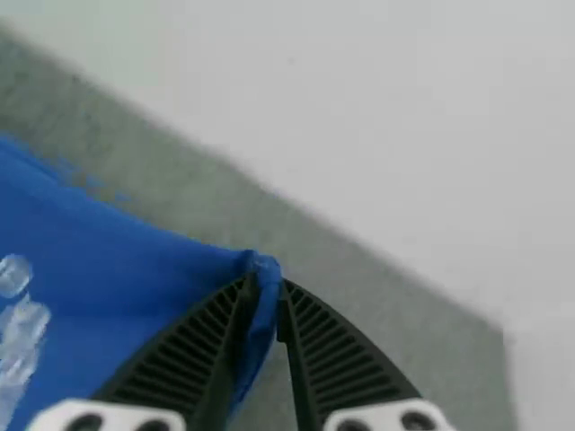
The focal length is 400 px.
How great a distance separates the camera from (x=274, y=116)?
33.7 centimetres

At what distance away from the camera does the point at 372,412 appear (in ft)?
0.244

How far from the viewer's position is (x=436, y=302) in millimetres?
467

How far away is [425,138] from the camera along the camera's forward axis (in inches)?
12.92

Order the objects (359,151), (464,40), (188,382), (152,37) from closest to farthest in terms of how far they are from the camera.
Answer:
(188,382) < (464,40) < (152,37) < (359,151)

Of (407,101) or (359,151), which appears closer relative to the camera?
(407,101)

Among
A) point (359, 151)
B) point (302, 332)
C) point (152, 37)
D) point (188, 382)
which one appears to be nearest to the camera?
point (188, 382)

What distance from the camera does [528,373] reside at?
0.478 m

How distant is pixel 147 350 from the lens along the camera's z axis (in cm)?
9.0

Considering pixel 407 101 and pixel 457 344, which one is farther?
pixel 457 344

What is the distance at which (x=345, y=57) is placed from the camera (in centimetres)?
28.8

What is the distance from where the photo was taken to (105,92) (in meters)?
0.318

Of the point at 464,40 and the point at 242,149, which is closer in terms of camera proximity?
the point at 464,40

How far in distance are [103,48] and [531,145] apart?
33.6cm

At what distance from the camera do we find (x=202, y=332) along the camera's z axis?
3.99 inches

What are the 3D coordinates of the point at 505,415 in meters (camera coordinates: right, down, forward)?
(0.233, 0.222, 0.452)

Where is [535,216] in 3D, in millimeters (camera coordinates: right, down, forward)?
(217, 1, 371)

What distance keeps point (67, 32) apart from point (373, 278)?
0.341m

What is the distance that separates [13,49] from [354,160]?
0.892 ft

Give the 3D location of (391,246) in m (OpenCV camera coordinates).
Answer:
(0.103, 0.033, 0.438)

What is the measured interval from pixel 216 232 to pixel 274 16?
0.162m

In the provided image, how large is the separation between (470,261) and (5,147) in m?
0.423
